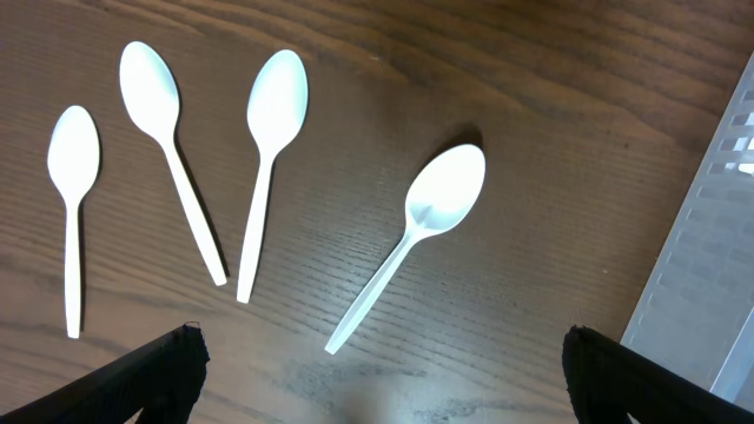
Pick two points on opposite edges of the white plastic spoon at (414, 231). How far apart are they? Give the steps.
Actual size: about 16.8 cm
Endpoints: (326, 349), (478, 147)
Size in pixels = sqrt((478 - 326)^2 + (349 - 147)^2) = 253 px
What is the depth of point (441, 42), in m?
0.227
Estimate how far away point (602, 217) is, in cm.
23.3
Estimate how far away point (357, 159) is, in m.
0.243
